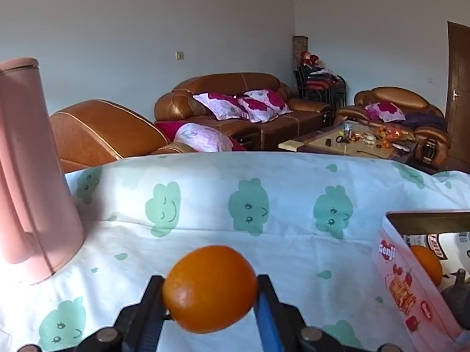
Q: If a hook dragged the pink jug seen at 5,91 horizontally until it lined up with the picture's centre, would it move left or right?
A: right
B: left
A: A
Q: Suppose an object were set at the exact midpoint of the orange seen at 211,288 and the pink jug seen at 5,91. Would it show up right of the orange seen at 211,288 in the image?
A: no
B: yes
A: A
